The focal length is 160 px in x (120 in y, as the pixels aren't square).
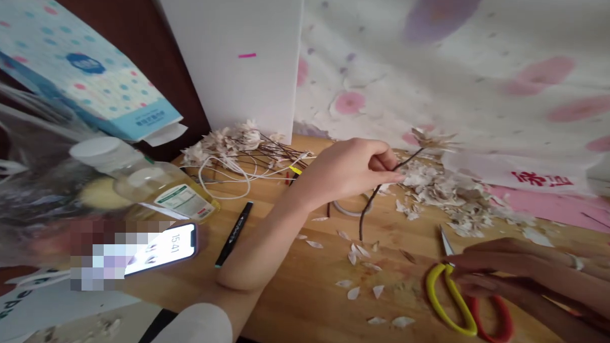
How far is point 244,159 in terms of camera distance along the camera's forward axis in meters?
0.46

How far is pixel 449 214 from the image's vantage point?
0.39 meters

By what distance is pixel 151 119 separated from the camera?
0.28m

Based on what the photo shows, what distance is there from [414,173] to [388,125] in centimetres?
19.9

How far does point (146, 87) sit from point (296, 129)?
39.1cm

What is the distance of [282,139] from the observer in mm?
486

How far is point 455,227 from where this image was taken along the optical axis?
0.37 meters

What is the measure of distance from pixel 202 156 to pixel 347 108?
0.44 m

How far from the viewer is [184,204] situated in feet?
0.78

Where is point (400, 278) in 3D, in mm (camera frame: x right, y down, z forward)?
(161, 239, 288)

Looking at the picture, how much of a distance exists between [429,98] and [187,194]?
579mm

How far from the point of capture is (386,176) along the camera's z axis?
17.5cm

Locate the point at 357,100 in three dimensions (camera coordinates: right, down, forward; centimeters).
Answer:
(14.0, -25.3, 43.2)

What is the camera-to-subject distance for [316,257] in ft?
0.97

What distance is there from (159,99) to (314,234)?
0.46 metres

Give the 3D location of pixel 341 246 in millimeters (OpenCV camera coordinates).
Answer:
(68, 188, 312)

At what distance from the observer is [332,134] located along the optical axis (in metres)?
0.55
